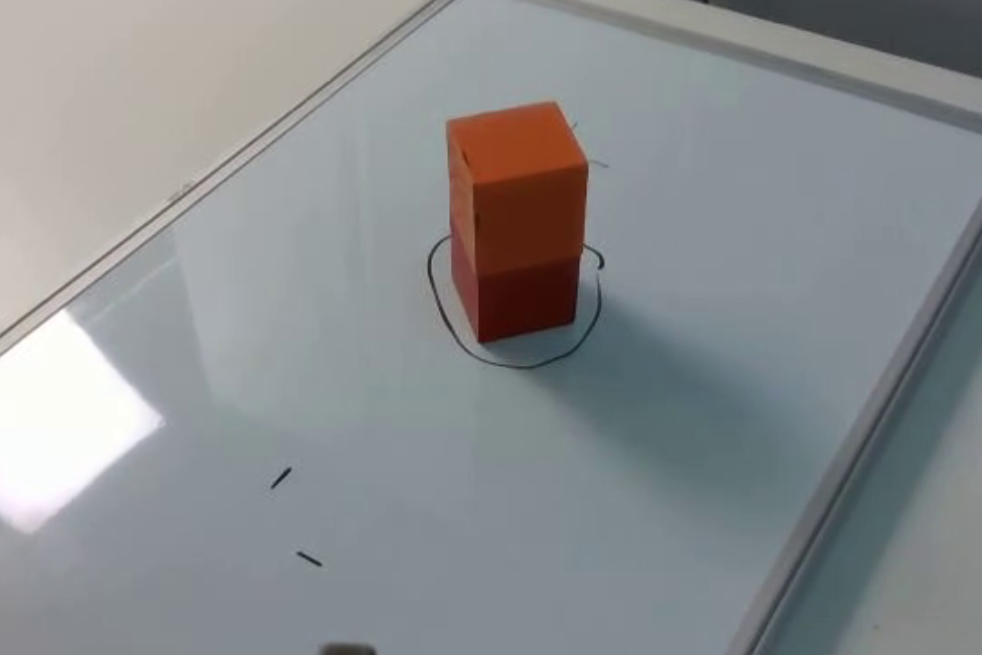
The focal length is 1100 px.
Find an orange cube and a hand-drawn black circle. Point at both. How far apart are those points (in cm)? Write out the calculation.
Orange cube: at (518, 168), depth ≈ 45.5 cm
Hand-drawn black circle: at (522, 367), depth ≈ 51.8 cm
Offset in the image plane ≈ 7.9 cm
Depth offset = 51.8 − 45.5 = 6.3 cm
Straight-line distance = √(offset in the image plane² + depth offset²) = √(7.9² + 6.3²) = 10.1 cm
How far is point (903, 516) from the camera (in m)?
0.462
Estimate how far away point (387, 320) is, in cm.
54.6
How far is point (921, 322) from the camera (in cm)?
52.7
